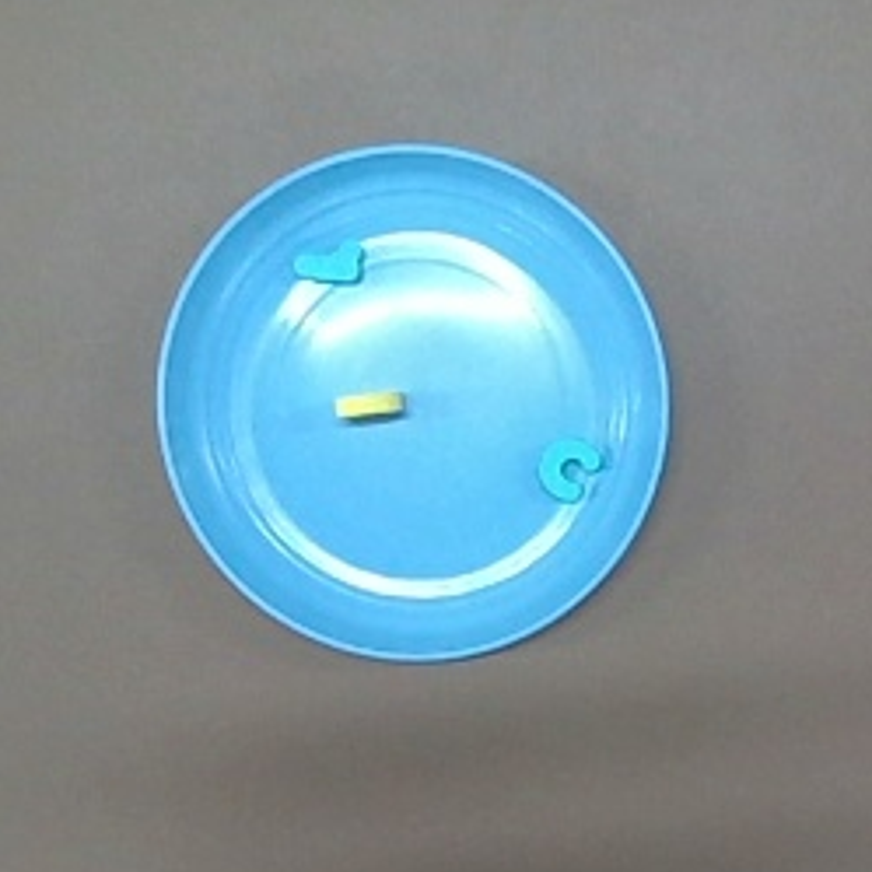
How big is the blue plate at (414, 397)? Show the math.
Actual size ≈ 19.8 cm
Edges: (413, 145), (413, 660)
Size in the image = 660 - 145 = 515 px
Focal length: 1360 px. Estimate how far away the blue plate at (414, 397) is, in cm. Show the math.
Distance from the camera = focal length × actual size / size in the image = 1360 × 19.8 / 515 = 52.3 cm
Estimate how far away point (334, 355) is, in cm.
53.7
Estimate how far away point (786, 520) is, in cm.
55.9
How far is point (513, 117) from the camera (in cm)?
53.1
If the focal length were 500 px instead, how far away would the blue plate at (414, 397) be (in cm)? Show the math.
Distance from the camera = focal length × actual size / size in the image = 500 × 19.8 / 515 = 19.2 cm
